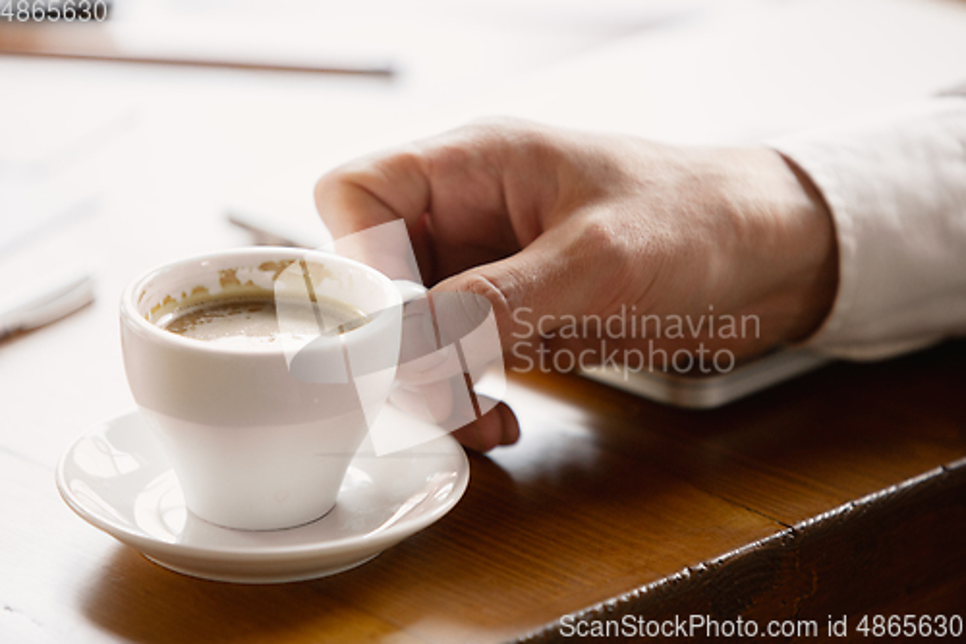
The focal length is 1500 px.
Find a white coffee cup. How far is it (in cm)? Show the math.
Pixel: (255, 391)
Endpoints: (244, 248), (275, 526)
Apparent size = sqrt((275 - 244)**2 + (526 - 248)**2) = 280 px
True size ~ 7.7 cm
Depth = focal length * true size / apparent size = 1500 * 7.7 / 280 = 41.2 cm
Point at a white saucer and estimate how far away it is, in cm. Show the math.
Pixel: (213, 552)
Endpoints: (66, 501), (445, 513)
Apparent size = sqrt((445 - 66)**2 + (513 - 501)**2) = 379 px
True size ~ 10.8 cm
Depth = focal length * true size / apparent size = 1500 * 10.8 / 379 = 42.7 cm
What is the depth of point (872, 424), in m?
0.510
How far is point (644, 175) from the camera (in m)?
0.505
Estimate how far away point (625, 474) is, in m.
0.473
